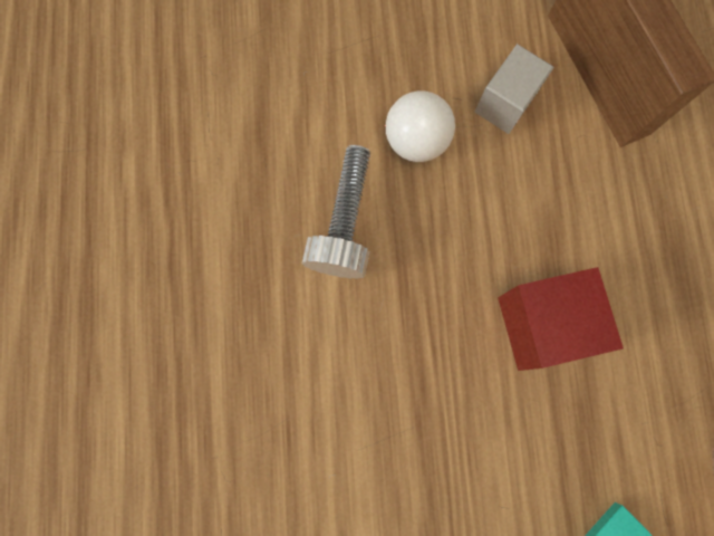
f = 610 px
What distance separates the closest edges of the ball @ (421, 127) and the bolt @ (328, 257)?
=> About 1.4 cm
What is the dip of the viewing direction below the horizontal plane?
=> About 79°
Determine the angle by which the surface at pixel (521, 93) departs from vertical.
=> About 90°
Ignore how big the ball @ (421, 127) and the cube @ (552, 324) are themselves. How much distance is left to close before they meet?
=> About 9.3 cm
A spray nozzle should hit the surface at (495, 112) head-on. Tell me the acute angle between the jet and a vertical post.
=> About 90°
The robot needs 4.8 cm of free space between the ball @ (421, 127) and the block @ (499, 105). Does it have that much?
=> No
